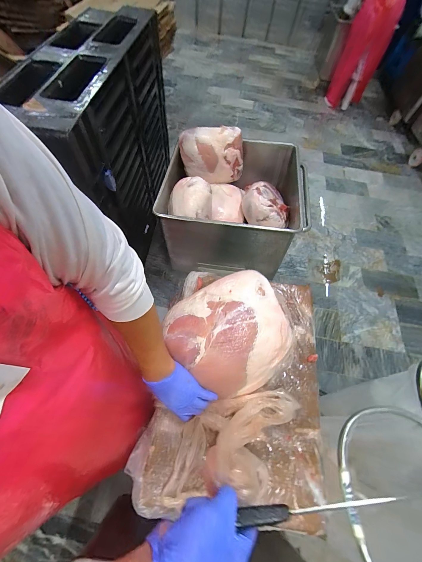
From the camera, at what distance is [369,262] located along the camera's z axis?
1.61m

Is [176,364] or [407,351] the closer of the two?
[176,364]

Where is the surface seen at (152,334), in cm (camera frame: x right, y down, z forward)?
(-10.3, 9.3, 40.6)

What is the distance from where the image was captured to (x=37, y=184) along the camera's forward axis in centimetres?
20.0

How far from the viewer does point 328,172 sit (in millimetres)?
1953

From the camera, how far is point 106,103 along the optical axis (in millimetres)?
1148

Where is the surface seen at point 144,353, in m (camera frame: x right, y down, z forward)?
(-0.123, 0.133, 0.425)

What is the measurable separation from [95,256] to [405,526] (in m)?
0.95

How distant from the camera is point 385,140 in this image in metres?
1.98

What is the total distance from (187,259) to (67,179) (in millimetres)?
1008

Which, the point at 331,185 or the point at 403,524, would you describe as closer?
the point at 403,524

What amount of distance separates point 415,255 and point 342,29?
1.80 metres

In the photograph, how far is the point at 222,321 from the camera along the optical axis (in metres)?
0.49

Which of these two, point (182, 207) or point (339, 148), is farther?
point (339, 148)

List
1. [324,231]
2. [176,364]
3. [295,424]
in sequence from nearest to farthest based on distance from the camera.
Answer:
[176,364] → [295,424] → [324,231]

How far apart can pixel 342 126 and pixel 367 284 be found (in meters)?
1.53

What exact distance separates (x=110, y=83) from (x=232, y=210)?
80.7 cm

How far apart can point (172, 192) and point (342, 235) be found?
4.300 feet

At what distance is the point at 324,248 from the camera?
1685 millimetres

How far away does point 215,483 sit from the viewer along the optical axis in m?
0.32

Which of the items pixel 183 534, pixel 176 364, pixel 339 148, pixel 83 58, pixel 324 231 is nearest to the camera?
pixel 183 534

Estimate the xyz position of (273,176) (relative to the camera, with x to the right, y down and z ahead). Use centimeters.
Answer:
(35.1, -59.2, 130.8)

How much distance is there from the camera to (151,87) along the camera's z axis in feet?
5.06
